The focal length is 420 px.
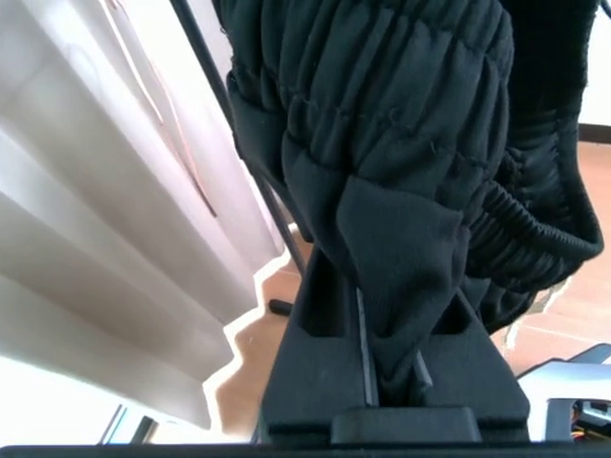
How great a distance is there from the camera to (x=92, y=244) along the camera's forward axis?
76.5cm

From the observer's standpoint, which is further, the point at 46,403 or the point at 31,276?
the point at 46,403

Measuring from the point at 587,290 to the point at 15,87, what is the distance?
4.765 ft

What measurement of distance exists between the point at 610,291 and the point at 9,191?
1482mm

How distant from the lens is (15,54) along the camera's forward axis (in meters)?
0.578

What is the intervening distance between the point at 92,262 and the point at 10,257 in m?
0.137

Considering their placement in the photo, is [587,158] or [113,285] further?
[587,158]

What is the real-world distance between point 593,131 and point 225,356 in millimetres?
1576

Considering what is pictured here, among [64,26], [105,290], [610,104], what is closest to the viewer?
[64,26]

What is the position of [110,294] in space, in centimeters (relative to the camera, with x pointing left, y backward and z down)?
(37.6, -82.8, 12.7)

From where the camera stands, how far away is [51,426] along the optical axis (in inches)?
41.16

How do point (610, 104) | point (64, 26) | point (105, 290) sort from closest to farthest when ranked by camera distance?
point (64, 26) < point (105, 290) < point (610, 104)

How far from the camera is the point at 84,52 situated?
2.142ft

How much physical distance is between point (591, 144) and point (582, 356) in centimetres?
102.2

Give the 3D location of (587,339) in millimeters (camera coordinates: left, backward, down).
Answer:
(-800, -1101, 313)

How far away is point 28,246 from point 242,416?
80.2 cm

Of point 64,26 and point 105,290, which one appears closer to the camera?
point 64,26

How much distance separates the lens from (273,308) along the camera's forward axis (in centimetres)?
141.1

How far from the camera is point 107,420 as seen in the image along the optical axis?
3.978 feet

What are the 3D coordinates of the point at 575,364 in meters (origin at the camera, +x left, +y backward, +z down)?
(-0.588, -0.845, 0.295)

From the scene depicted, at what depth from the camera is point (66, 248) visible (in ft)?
2.379

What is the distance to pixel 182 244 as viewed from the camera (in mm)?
972

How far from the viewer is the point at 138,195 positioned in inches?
32.44
